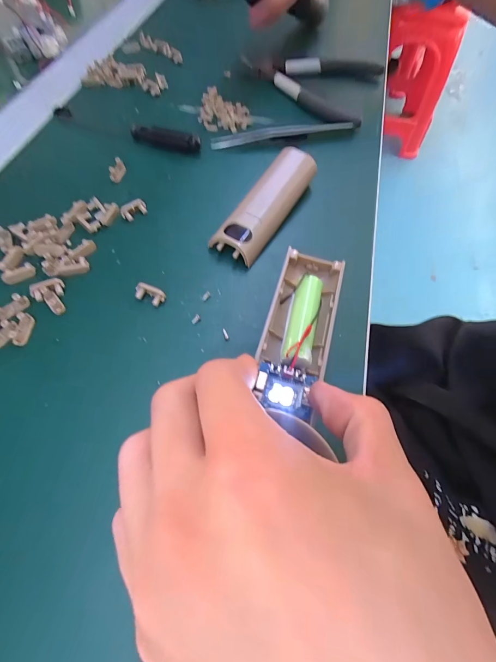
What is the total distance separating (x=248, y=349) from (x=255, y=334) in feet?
0.04

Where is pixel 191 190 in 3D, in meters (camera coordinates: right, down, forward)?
(-0.046, -0.114, 0.251)

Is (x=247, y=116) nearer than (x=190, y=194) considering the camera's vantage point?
No

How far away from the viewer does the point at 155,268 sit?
213mm

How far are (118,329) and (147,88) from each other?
0.26 m

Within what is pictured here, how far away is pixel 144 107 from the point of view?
29.4cm

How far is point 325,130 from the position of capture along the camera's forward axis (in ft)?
0.91

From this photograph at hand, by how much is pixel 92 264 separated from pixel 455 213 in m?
1.69

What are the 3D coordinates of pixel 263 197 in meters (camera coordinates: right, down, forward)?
(0.011, -0.098, 0.226)

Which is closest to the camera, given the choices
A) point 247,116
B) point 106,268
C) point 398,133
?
point 106,268

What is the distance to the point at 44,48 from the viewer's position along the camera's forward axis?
0.32 m

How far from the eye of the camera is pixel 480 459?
0.26 metres

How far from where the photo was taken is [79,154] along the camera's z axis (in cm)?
26.0

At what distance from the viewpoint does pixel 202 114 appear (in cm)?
28.9

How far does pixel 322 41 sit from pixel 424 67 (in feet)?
4.87

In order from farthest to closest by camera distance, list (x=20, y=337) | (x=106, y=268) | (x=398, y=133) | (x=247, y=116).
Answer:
(x=398, y=133) → (x=247, y=116) → (x=106, y=268) → (x=20, y=337)

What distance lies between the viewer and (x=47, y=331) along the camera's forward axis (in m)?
0.19

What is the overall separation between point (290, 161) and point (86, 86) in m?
0.23

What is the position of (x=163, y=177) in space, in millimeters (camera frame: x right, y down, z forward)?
(-69, -126, 253)

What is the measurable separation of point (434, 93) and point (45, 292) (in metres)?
1.67

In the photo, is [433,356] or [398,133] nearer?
[433,356]

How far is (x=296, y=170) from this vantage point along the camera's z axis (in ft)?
0.78

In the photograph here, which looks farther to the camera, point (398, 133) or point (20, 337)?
point (398, 133)
